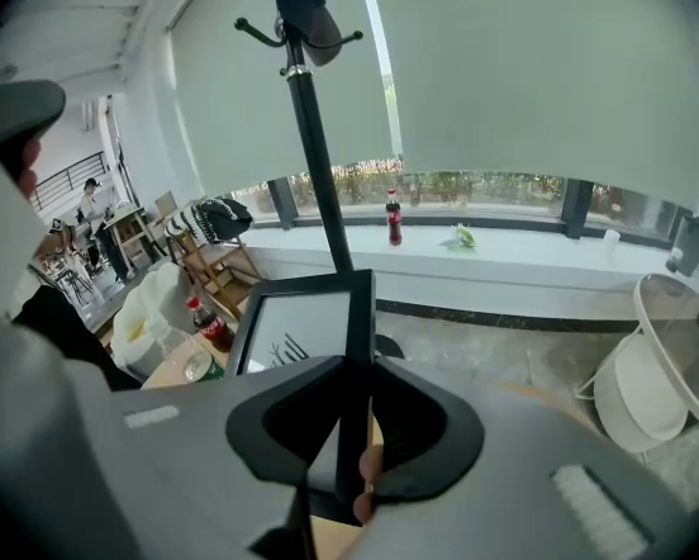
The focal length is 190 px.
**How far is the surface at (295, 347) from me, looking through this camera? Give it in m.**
approximately 0.122m

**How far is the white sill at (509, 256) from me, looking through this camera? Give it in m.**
approximately 0.582m

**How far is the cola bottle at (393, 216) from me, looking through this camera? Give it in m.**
approximately 0.731m

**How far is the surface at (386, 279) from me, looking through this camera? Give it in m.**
approximately 0.887m

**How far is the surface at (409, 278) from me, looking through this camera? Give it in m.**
approximately 0.823m

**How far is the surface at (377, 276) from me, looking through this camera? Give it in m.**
approximately 0.902m

